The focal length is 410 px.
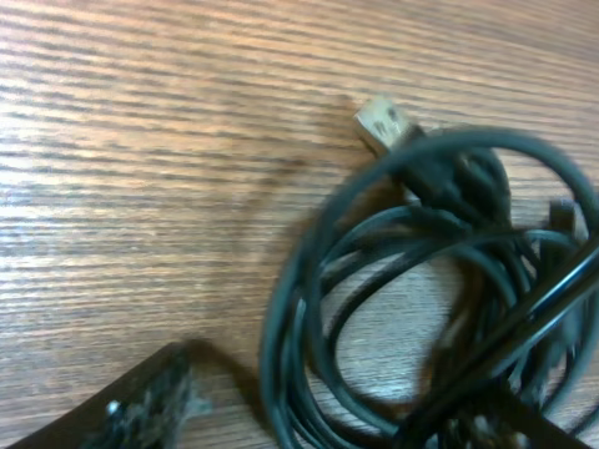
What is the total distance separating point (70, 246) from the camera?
0.094m

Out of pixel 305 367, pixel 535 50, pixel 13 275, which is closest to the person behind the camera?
pixel 13 275

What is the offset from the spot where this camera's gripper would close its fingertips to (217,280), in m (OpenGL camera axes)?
(-0.023, 0.020, -0.010)

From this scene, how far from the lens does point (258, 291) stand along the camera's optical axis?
4.26 inches

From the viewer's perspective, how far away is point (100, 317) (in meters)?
0.096

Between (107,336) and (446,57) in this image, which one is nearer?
(107,336)

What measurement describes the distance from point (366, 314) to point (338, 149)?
0.161 feet

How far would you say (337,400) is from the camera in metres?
0.116

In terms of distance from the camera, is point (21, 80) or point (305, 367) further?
point (305, 367)

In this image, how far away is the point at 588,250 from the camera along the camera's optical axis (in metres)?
0.094

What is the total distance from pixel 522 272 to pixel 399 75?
0.069 metres

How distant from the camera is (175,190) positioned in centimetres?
10.1

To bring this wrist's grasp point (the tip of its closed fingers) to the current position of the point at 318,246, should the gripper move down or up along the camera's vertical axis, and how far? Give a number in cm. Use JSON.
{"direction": "up", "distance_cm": 2.8}

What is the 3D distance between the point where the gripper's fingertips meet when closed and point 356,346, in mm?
27

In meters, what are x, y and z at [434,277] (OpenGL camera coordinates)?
(0.043, -0.017, -0.126)

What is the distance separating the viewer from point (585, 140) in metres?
0.148

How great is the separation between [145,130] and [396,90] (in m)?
0.072

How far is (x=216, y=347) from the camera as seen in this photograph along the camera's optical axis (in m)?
0.105

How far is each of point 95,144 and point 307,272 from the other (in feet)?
0.196

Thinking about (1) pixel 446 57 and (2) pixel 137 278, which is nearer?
(2) pixel 137 278

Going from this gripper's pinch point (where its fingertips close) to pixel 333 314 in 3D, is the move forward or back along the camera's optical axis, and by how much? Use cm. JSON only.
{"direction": "forward", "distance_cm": 2.0}

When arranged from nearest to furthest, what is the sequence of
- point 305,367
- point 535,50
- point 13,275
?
point 13,275 → point 305,367 → point 535,50

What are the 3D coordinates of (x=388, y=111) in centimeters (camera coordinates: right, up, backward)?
(2.6, 3.3, -11.6)

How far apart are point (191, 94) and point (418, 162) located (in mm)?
61

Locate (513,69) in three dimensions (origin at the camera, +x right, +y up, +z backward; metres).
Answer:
(0.074, 0.054, -0.136)

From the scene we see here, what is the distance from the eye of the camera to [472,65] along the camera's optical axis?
13.1 centimetres

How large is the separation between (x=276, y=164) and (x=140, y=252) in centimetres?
4.1
